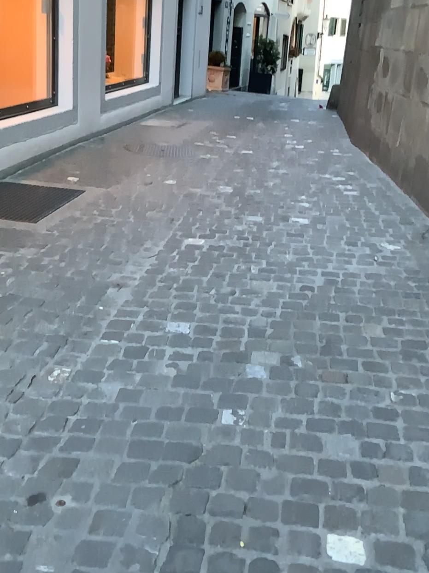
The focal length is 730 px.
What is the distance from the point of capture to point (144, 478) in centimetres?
208

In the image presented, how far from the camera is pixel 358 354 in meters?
2.84

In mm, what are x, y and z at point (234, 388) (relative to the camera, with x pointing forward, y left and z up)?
(2573, -68, -348)

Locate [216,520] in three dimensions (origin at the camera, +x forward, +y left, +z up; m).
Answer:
(1.92, -0.01, -0.58)

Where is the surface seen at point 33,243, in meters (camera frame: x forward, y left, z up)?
(3.94, 0.97, 0.23)

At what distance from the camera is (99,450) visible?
2.20m

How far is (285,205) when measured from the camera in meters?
4.92

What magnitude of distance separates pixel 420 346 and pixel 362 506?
106cm

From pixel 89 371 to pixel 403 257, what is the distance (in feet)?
6.44

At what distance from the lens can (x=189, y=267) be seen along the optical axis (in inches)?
146

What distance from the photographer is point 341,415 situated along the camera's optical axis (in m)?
2.41

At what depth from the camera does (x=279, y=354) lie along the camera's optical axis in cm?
283

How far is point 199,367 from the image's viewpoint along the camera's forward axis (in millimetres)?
2718

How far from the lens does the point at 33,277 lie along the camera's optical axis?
11.4 ft
